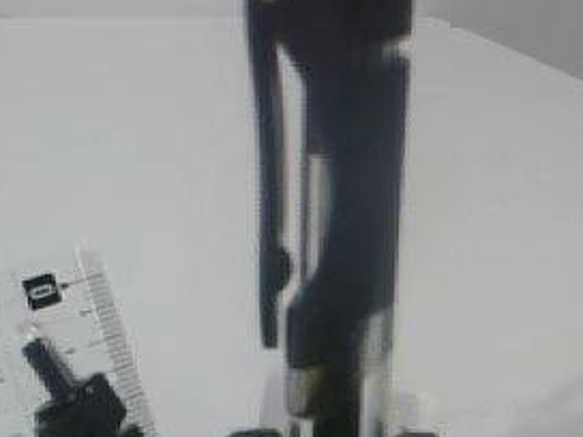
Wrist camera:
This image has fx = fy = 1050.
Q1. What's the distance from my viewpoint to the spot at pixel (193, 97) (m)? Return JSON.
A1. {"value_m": 0.670}

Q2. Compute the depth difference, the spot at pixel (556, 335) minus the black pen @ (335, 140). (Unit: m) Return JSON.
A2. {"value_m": 0.351}

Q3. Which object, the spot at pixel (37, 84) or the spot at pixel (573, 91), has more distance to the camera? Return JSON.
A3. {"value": "spot at pixel (573, 91)"}

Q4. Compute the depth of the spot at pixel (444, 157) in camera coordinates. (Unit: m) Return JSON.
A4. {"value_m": 0.624}

